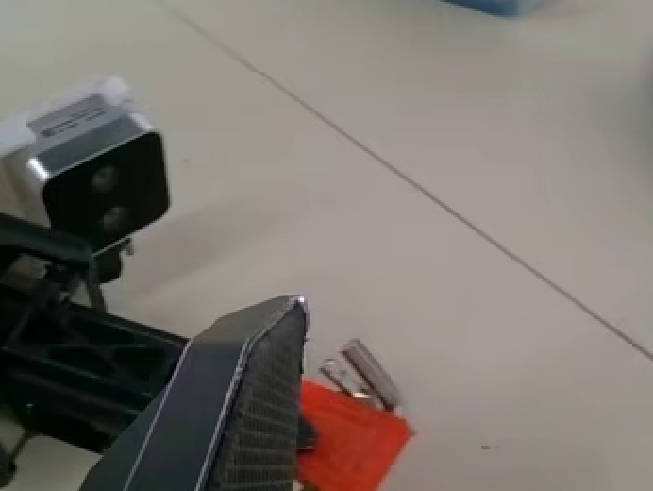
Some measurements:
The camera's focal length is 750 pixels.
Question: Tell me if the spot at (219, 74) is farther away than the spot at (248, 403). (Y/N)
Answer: Y

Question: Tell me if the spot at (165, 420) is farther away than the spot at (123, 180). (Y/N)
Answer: N

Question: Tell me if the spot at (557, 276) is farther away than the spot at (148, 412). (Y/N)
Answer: Y

